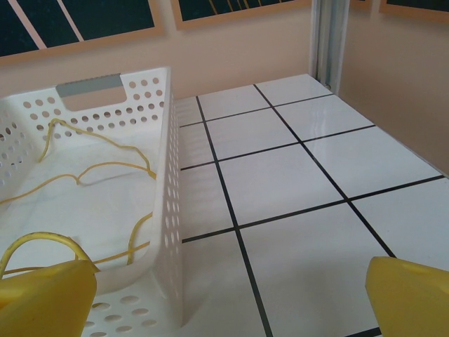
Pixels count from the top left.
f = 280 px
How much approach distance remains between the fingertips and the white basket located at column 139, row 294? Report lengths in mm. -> approximately 25 millimetres
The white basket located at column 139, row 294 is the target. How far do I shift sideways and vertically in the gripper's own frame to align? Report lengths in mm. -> left: 43 millimetres and down: 40 millimetres
